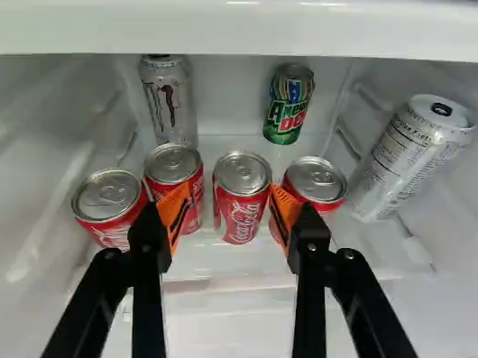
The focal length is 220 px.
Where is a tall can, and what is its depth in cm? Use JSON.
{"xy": [409, 160], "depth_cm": 20.2}
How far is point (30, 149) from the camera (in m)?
0.173
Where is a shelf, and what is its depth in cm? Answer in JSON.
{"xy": [225, 269], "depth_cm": 23.9}
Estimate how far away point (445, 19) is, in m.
0.062
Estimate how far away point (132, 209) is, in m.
0.175
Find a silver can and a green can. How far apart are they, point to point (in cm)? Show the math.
Silver can: pixel (168, 102), depth ≈ 27.3 cm
Green can: pixel (289, 105), depth ≈ 32.0 cm
Gap across the image ≈ 16.8 cm
Depth gap = 32.0 - 27.3 = 4.7 cm
Straight-line distance = √(gap across the image² + depth gap²) = √(16.8² + 4.7²) = 17.4 cm
